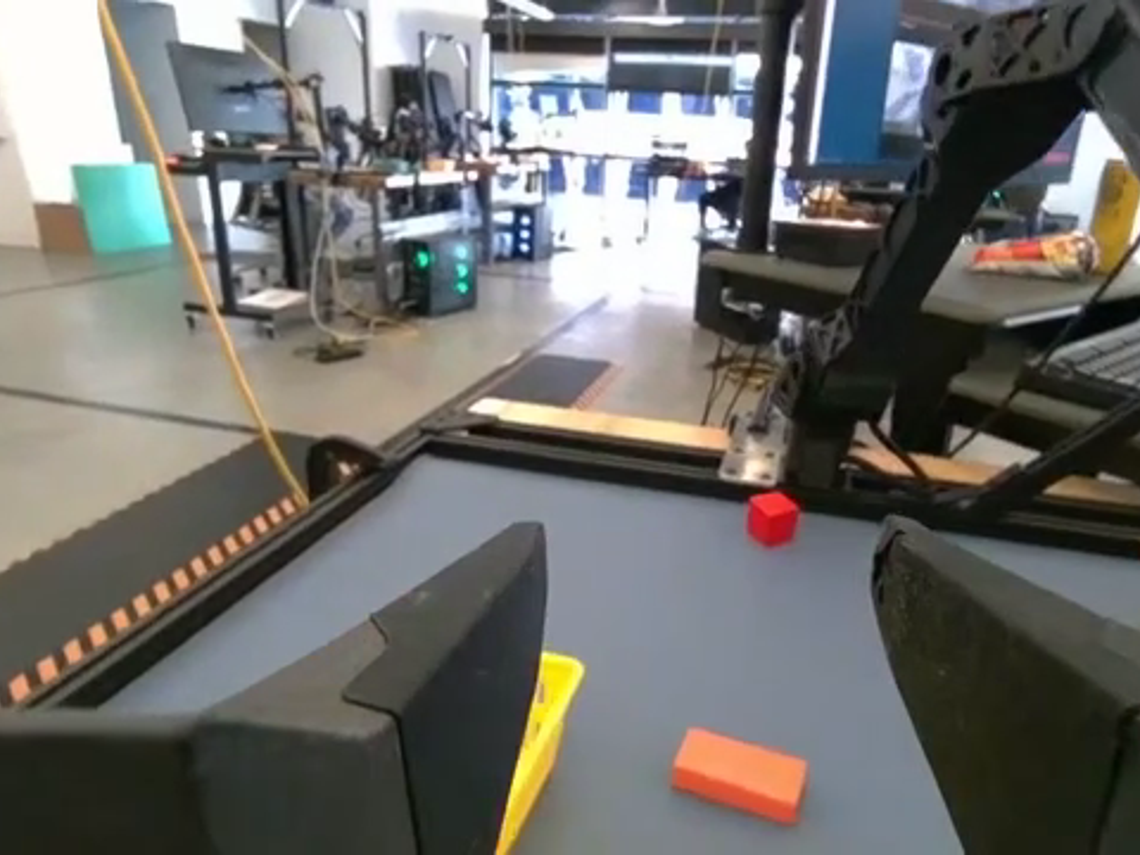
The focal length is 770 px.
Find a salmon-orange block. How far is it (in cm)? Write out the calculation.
Position in the image: (737, 773)
Opposite edges: (677, 755), (802, 794)
Size in pixels = √((802 - 677)² + (794 - 755)²) = 131 px
Actual size ≈ 6.3 cm
Depth = focal length · actual size / size in pixels = 770 · 6.3 / 131 = 37.0 cm
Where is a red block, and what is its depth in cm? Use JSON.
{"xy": [775, 511], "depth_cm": 61.3}
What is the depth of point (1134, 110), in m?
0.326
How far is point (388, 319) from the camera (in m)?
4.689
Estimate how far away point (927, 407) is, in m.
0.903
